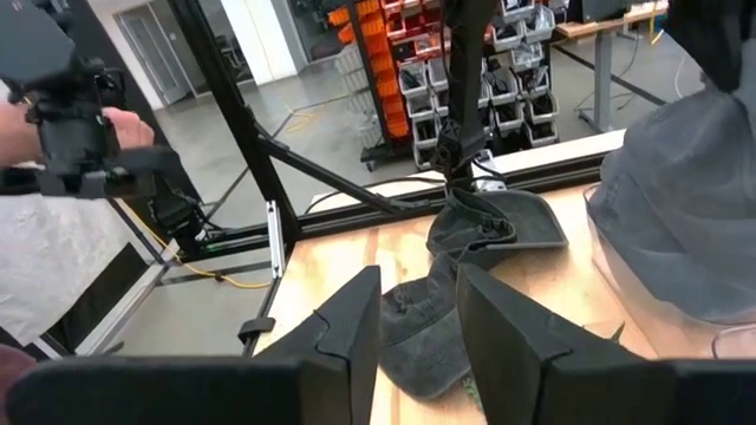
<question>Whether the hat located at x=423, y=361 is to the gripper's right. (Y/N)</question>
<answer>Y.</answer>
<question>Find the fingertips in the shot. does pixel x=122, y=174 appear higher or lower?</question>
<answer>Higher.</answer>
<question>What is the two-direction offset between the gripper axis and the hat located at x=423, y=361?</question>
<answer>Right: 4.1 cm and down: 26.8 cm.</answer>
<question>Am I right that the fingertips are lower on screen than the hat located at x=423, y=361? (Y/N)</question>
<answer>N.</answer>
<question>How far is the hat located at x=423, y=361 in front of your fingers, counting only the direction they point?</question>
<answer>About 26.7 cm.</answer>
